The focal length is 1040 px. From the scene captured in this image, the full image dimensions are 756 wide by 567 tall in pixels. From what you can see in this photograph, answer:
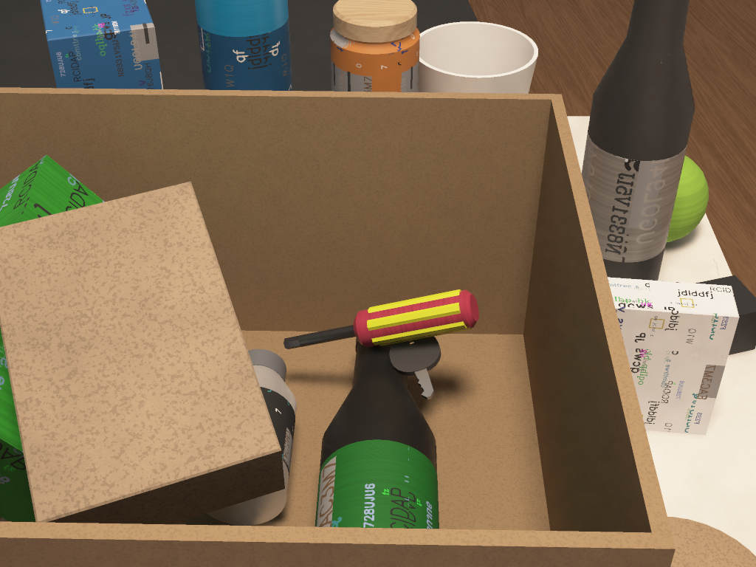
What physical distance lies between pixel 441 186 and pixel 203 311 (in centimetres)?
21.4

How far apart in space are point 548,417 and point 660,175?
0.564ft

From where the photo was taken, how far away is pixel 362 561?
1.101ft

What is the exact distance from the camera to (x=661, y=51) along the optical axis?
23.10 inches

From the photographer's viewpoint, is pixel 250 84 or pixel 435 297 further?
pixel 250 84

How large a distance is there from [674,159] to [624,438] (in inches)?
11.48

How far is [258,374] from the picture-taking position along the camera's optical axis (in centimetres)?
56.6

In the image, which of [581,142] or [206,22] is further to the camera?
[581,142]

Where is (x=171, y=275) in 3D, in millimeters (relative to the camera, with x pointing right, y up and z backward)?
(-85, 3, -432)

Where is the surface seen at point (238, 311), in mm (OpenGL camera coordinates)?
(-87, -17, -655)

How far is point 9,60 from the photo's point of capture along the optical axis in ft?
3.186

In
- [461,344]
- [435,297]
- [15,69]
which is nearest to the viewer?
[435,297]

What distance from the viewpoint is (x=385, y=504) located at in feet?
1.570

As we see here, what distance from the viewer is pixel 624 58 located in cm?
59.9

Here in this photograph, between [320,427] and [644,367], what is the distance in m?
0.185

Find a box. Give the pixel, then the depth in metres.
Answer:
(675, 348), 0.561 metres

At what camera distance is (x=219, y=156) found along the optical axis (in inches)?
23.04

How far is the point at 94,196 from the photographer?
21.58 inches
